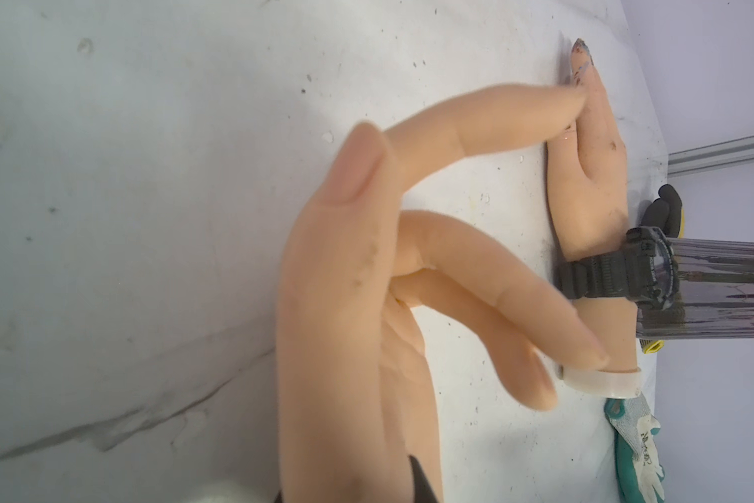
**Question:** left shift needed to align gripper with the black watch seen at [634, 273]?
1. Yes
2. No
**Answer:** 2. No

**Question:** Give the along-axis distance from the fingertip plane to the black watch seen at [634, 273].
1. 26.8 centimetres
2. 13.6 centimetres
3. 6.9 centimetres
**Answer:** 2. 13.6 centimetres

